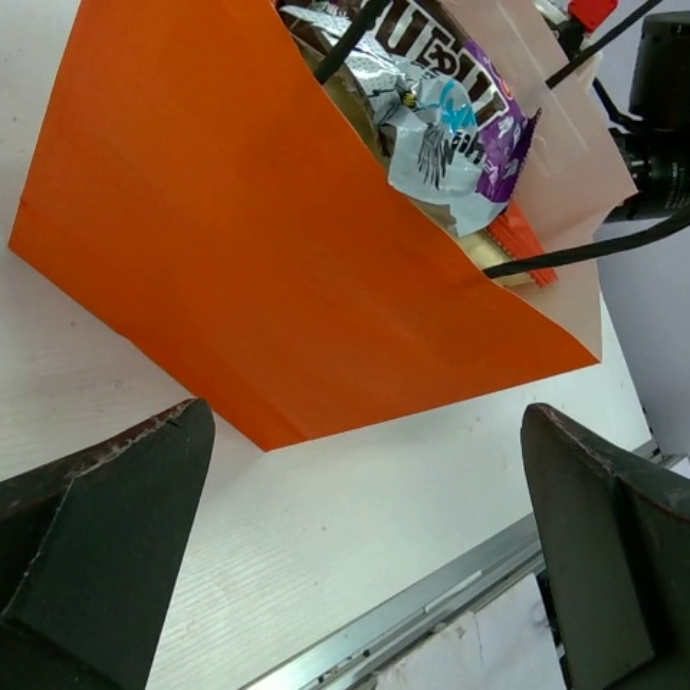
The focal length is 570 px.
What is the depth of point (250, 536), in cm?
37.9
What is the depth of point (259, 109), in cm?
17.0
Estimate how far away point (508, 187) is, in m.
0.231
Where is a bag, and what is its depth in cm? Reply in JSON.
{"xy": [209, 207], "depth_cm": 21.6}
